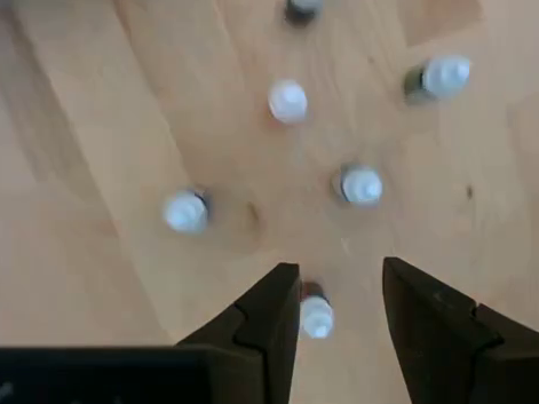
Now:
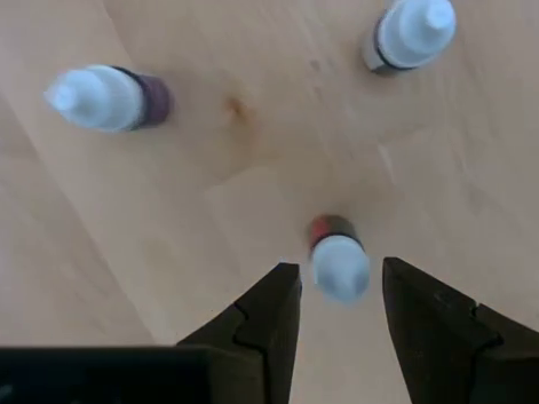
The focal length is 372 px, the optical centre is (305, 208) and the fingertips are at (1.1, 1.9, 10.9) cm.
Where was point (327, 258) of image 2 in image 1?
[309, 311]
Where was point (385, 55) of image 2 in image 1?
[345, 194]
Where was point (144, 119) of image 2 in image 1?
[205, 222]
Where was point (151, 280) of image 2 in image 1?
[181, 321]
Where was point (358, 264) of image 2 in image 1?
[329, 318]
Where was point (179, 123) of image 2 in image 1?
[215, 220]
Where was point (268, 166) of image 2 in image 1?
[270, 249]
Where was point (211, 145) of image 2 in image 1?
[235, 235]
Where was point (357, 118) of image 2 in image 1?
[329, 222]
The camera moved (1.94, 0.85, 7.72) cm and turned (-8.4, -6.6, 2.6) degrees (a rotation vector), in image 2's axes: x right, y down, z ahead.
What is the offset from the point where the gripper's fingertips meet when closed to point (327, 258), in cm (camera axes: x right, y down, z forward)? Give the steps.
Same point in image 1: (309, 311)
Lens distortion: small
Corrected for the turn = (309, 311) rotated by (8.4, 6.6, -2.6) degrees = (355, 254)
Shift in x = 355 - 327 = 28 px
Pixels from centre = 355 - 305 = 50 px
Depth = (focal length · move right - pixels from centre · move ahead) / shift = (372 · 1.94 - 50 · 7.72) / 28 = (721.68 - 386) / 28 = 335.68 / 28 = 12.0 cm
Right of the camera = (x - centre x) · depth / focal length = (327 - 305) · 12.0 / 372 = 0.7 cm
Down from the camera = (y - centre y) · depth / focal length = (258 - 208) · 12.0 / 372 = 1.6 cm
From the fingertips = (right, down, depth) - fingertips = (0.7, 1.6, 12.0) - (1.1, 1.9, 10.9) = (-0.4, -0.3, 1.1) cm
Between the fingers? maybe
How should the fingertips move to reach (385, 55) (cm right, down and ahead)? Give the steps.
Same point in image 1: (345, 194)
Lens distortion: small
Corrected for the turn = (345, 194) rotated by (8.4, 6.6, -2.6) degrees = (388, 135)
Shift in y = 135 - 55 = 80 px
Pixels from centre = 135 - 208 = -73 px
Depth = (focal length · move down - pixels from centre · move ahead) / shift = (372 · 0.85 - (-73) · 7.72) / 80 = (316.2 - (-563.56)) / 80 = 879.76 / 80 = 11.0 cm
Right of the camera = (x - centre x) · depth / focal length = (385 - 305) · 11.0 / 372 = 2.4 cm
Down from the camera = (y - centre y) · depth / focal length = (55 - 208) · 11.0 / 372 = -4.5 cm
From the fingertips = (right, down, depth) - fingertips = (2.4, -4.5, 11.0) - (1.1, 1.9, 10.9) = (1.3, -6.4, 0.1) cm
Between the fingers? no
